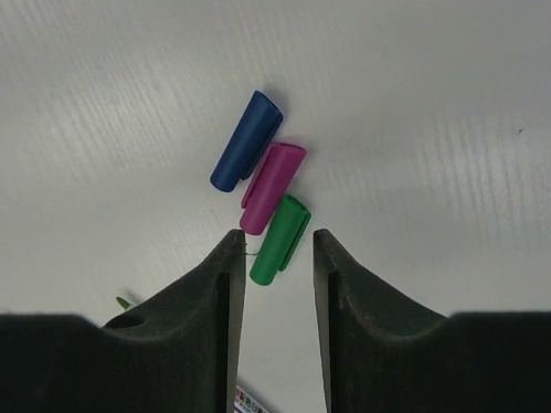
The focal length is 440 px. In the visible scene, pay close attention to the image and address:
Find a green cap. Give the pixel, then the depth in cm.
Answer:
(281, 240), 18.2 cm

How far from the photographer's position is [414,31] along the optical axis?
0.15 metres

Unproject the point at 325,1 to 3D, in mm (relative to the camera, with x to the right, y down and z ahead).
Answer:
(18, -73, 151)

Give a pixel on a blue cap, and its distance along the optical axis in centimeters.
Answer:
(246, 140), 16.6 centimeters

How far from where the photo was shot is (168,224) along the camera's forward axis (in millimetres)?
193

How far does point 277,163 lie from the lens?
0.552 ft

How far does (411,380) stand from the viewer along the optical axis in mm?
47

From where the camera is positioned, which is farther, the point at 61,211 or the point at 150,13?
the point at 61,211

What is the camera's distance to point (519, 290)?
7.47 inches

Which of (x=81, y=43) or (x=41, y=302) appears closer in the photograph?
(x=81, y=43)

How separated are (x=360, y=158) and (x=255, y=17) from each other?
0.07m

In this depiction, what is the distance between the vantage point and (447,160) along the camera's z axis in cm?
17.0

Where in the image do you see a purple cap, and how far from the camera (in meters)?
(272, 187), 0.172 meters

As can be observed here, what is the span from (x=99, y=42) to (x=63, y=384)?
0.16 m

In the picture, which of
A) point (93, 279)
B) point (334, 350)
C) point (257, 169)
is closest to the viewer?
point (334, 350)

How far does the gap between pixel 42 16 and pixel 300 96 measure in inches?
4.07

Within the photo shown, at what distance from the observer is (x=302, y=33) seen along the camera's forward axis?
0.512 ft

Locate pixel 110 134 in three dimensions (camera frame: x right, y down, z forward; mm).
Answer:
(-68, -30, 179)

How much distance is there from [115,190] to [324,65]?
0.10 meters

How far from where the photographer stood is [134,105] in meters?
0.17
